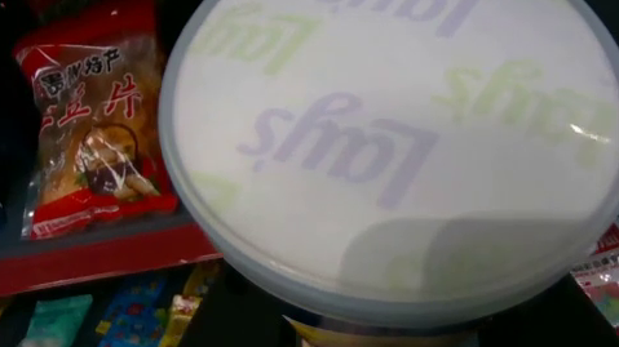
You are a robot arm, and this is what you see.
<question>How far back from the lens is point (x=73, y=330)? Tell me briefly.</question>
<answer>Roughly 876 mm.</answer>
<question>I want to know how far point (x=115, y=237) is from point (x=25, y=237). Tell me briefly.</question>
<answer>About 127 mm apart.</answer>
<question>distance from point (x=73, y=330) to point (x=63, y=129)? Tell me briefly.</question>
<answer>Around 561 mm, point to point.</answer>
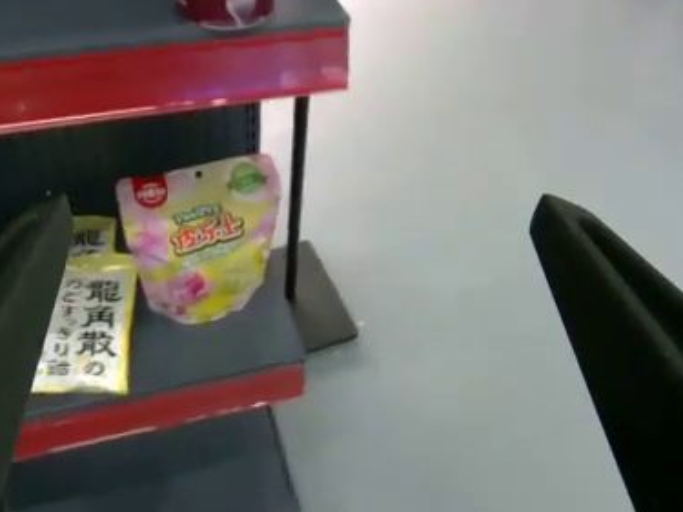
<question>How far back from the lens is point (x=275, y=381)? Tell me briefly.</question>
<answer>Roughly 700 mm.</answer>
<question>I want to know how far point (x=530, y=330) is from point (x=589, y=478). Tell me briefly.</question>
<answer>About 326 mm apart.</answer>
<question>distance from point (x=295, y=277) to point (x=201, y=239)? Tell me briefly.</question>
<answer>Around 646 mm, point to point.</answer>
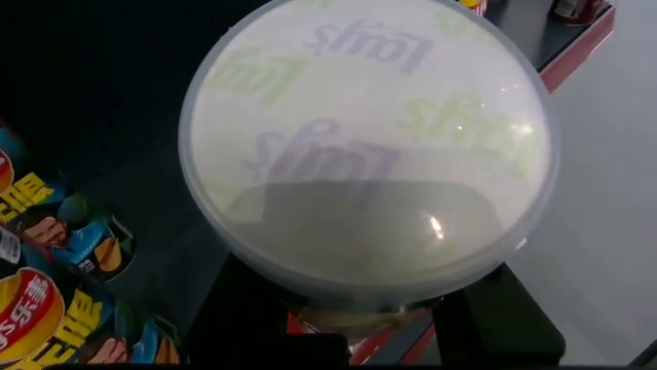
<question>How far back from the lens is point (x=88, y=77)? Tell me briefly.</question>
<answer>Roughly 373 mm.</answer>
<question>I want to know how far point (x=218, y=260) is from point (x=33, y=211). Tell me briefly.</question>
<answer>About 151 mm apart.</answer>
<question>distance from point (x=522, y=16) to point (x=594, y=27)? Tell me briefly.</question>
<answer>Around 104 mm, point to point.</answer>
